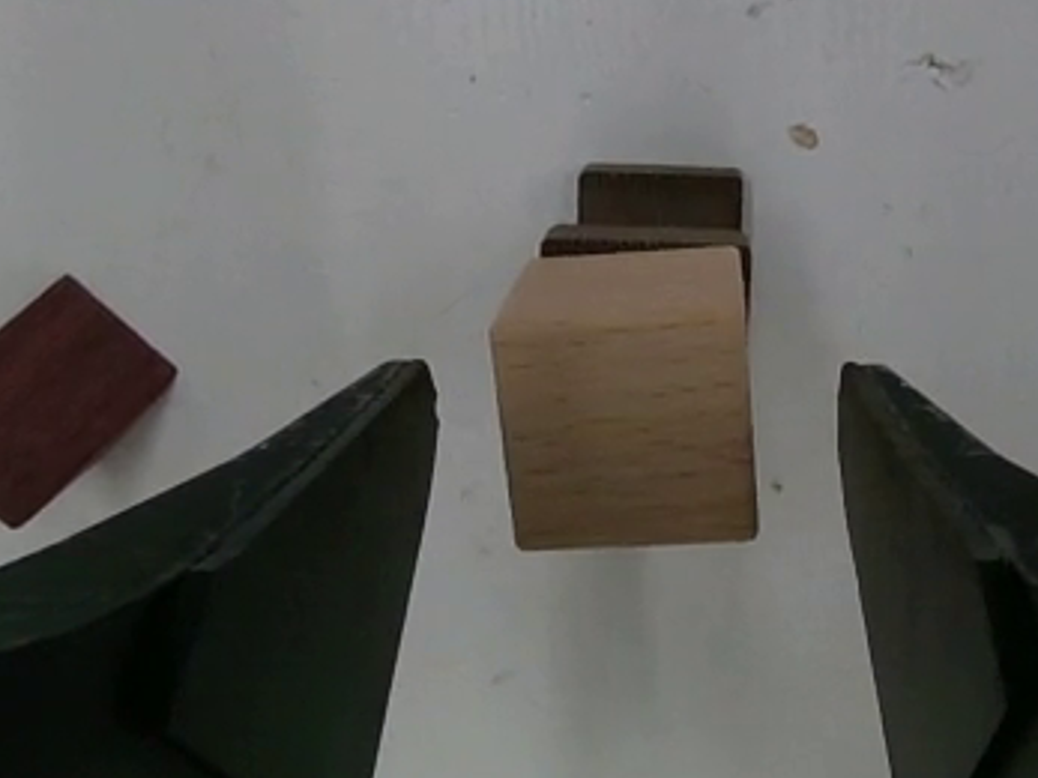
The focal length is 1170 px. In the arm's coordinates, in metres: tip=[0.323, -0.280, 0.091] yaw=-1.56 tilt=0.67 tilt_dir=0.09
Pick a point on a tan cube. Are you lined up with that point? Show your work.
Tan cube: pixel (626, 402)
Where the gripper would land if it went straight down: (626, 389)
Gap right in the picture ≈ 0.001 m
Gap up in the picture ≈ 0.003 m
Picture right, in the arm's axes = (cos(yaw), sin(yaw)) = (cos(-1.56), sin(-1.56)) = (0.011, -1.000)
Picture up, in the arm's axes = (-sin(yaw), cos(yaw)) = (1.000, 0.011)
Move = gap right * picture right + gap up * picture up = 0.001 * (0.011, -1.000) + 0.003 * (1.000, 0.011) = (0.003, -0.001) m
Goal = tip + move = (0.323, -0.280) + (0.003, -0.001) = (0.326, -0.281) m
Length of the move = sqrt(0.003^2 + (-0.001)^2) = 0.003 m
Lined up (within 0.02 m)? 0.003 < 0.02, so yes
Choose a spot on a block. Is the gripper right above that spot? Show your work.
Block: pixel (662, 204)
Where the gripper would land if it went straight down: (626, 389)
Gap right in the picture ≈ -0.001 m
Gap up in the picture ≈ 0.012 m
Picture right, in the arm's axes = (cos(yaw), sin(yaw)) = (cos(-1.56), sin(-1.56)) = (0.011, -1.000)
Picture up, in the arm's axes = (-sin(yaw), cos(yaw)) = (1.000, 0.011)
Move = gap right * picture right + gap up * picture up = -0.001 * (0.011, -1.000) + 0.012 * (1.000, 0.011) = (0.012, 0.001) m
Goal = tip + move = (0.323, -0.280) + (0.012, 0.001) = (0.335, -0.279) m
Length of the move = sqrt(0.012^2 + 0.001^2) = 0.012 m
Lined up (within 0.02 m)? 0.012 < 0.02, so yes
